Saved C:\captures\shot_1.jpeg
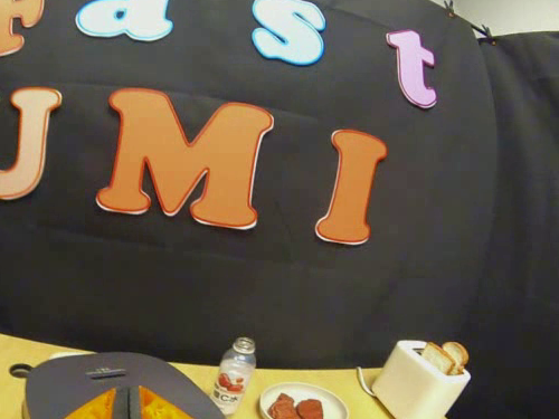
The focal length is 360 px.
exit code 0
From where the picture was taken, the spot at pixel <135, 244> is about 72.6 cm away.
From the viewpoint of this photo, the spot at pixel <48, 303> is 69.7 cm away.
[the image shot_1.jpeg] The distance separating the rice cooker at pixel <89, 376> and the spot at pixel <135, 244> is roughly 42.7 cm.
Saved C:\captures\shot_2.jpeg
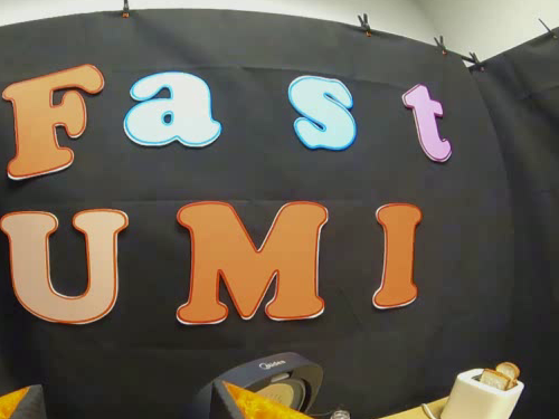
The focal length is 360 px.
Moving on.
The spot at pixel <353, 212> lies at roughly 90.2 cm from the camera.
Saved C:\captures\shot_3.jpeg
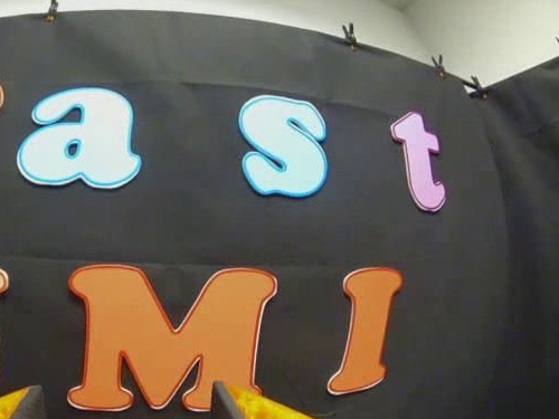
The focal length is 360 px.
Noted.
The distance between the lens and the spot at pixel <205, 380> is 54.9 cm.
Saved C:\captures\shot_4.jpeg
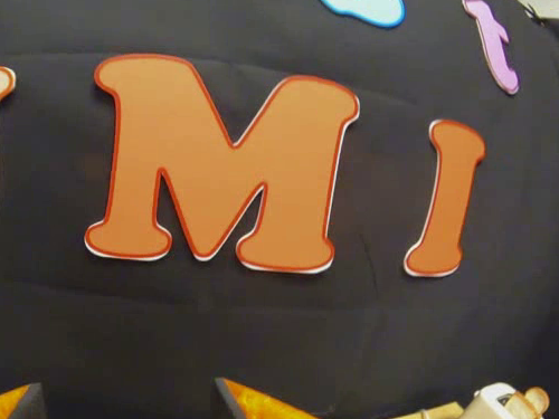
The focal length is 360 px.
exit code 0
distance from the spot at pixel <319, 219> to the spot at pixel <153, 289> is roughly 25.9 cm
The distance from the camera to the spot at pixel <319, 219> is 51.1 cm.
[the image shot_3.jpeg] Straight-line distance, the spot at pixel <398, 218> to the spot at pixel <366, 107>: 29.2 cm.
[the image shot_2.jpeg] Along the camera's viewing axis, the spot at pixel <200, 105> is 81.2 cm out.
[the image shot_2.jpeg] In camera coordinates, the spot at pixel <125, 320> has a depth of 70.7 cm.
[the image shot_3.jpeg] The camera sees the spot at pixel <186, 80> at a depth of 65.6 cm.
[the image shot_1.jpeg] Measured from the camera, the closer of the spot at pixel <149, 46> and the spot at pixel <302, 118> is the spot at pixel <149, 46>.
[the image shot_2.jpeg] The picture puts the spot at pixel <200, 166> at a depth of 78.9 cm.
